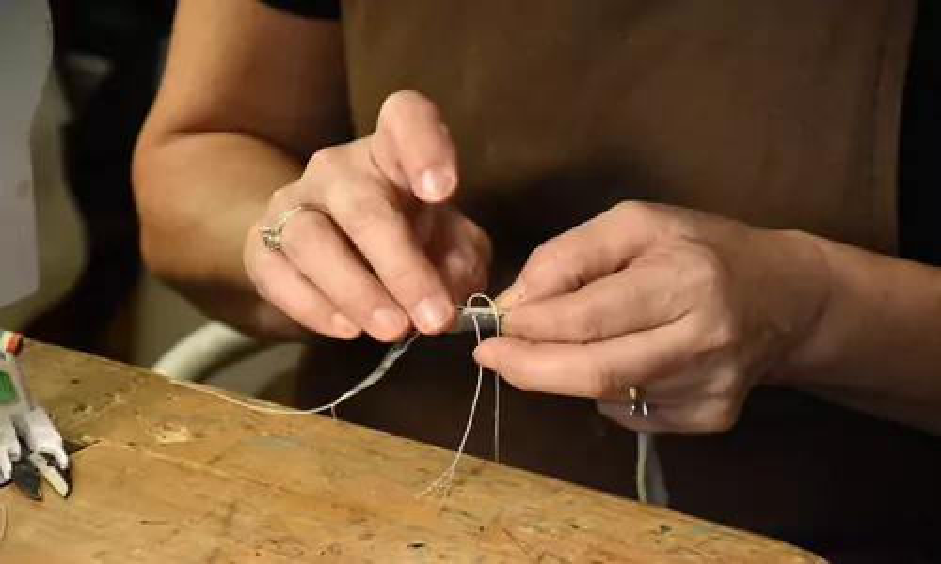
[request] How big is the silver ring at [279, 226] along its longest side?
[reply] 0.023 m.
